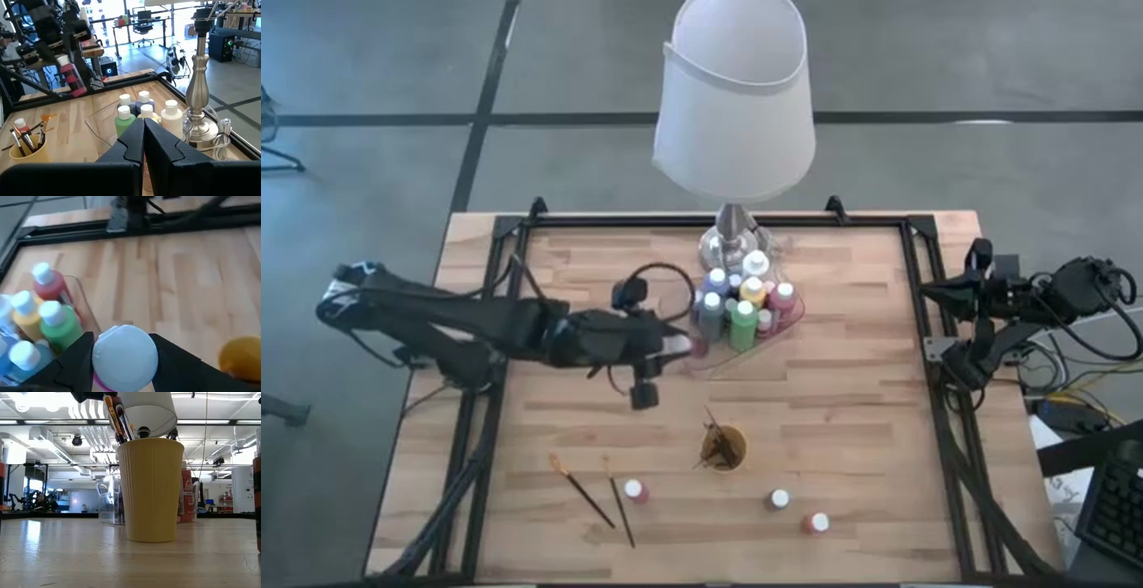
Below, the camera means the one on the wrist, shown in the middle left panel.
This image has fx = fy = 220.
depth at the white cap near (124, 357)	8.8 centimeters
depth to the spot at pixel (103, 255)	57.9 centimeters
range to the spot at pixel (168, 207)	68.6 centimeters
the spot at pixel (143, 286) observed depth	49.3 centimeters
the spot at pixel (58, 298) depth	33.2 centimeters
less depth (the spot at pixel (45, 231) vs the spot at pixel (242, 297))	The spot at pixel (242, 297)
the spot at pixel (76, 243) distance from lens	62.9 centimeters
